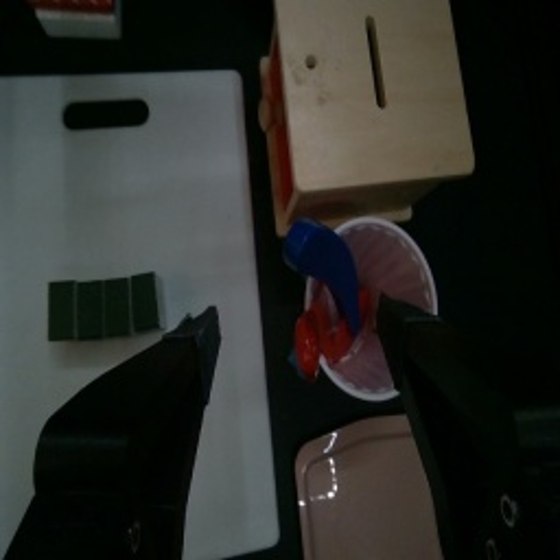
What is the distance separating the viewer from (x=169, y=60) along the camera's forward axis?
14.82 inches

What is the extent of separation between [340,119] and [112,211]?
0.236 meters

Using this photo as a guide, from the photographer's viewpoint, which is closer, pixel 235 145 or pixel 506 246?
pixel 235 145

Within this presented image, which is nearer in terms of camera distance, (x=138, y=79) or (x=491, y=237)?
(x=138, y=79)

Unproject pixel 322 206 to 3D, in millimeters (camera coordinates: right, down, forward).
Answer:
(37, -51, 313)

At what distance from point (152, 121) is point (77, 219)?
4.26 inches

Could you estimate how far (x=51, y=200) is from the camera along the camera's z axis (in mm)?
341

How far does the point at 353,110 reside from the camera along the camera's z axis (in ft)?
0.933

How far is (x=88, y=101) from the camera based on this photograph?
35.7 cm

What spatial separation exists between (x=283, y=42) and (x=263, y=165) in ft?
0.368

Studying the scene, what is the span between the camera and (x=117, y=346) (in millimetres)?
335

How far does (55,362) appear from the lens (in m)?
0.325

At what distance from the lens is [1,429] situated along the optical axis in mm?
312

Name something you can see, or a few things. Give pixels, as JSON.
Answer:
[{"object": "cup", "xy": [377, 307]}]

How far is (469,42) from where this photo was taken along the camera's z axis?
444 mm

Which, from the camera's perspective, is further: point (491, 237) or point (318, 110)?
point (491, 237)

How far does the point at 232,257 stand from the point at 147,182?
10.7 centimetres

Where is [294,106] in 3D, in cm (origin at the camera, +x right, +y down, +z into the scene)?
(1.0, -10.6, 27.8)
